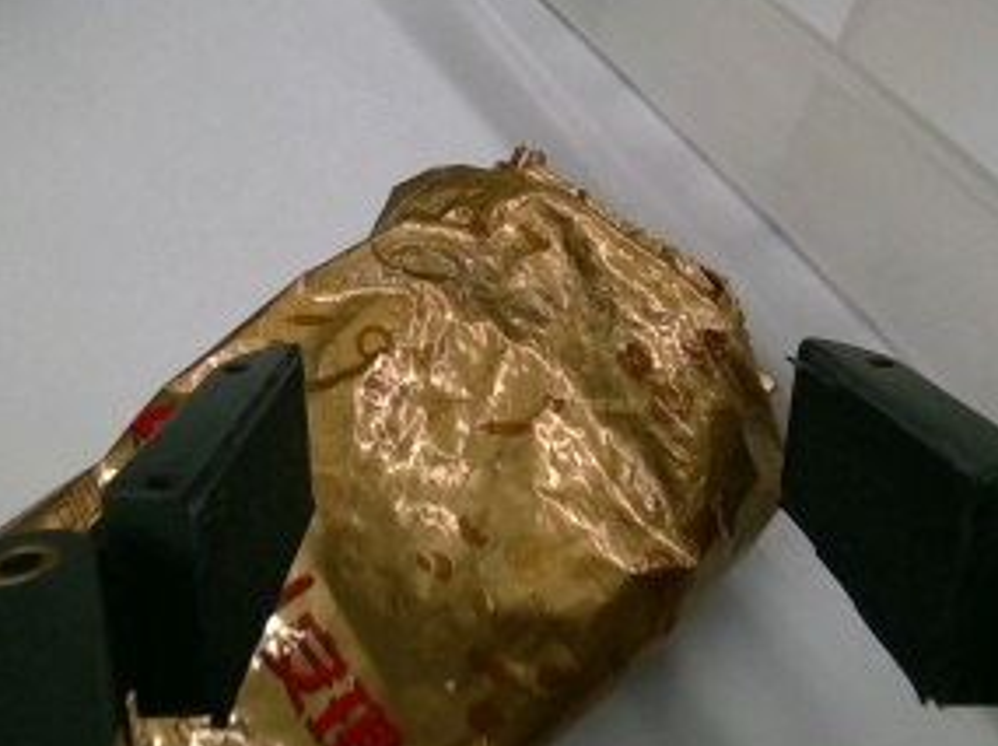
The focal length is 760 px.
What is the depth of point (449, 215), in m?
0.120
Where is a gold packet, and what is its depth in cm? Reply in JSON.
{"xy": [544, 443], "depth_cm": 10.8}
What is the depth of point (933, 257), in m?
0.107
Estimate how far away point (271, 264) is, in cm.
16.6
